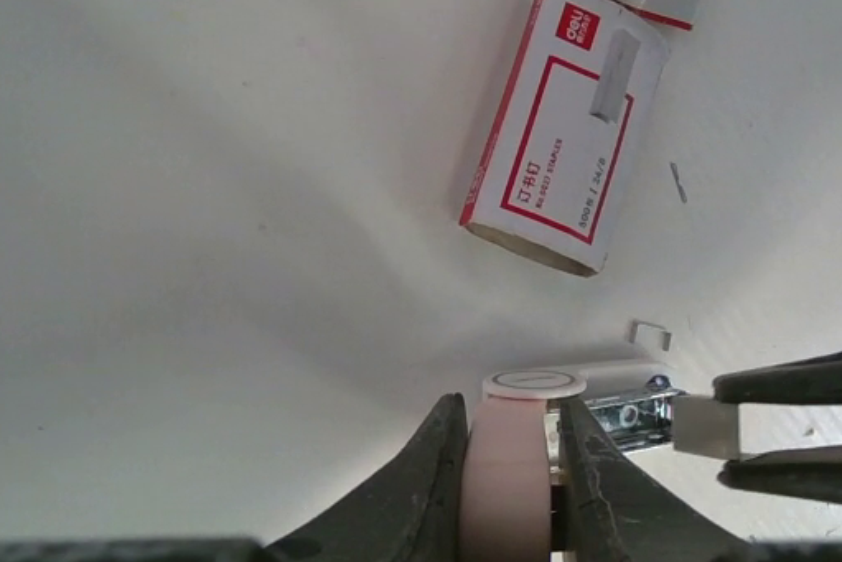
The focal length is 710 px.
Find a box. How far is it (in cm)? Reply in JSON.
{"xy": [551, 180], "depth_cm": 17.8}
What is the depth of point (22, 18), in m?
0.143
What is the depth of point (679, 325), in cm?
21.6
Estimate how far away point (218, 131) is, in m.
0.159
